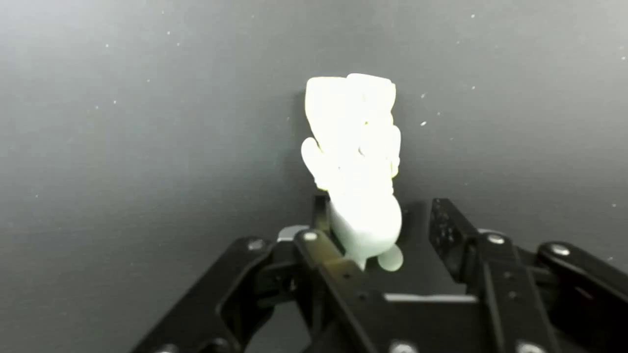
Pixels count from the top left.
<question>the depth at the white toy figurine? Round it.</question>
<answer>About 15 centimeters.</answer>
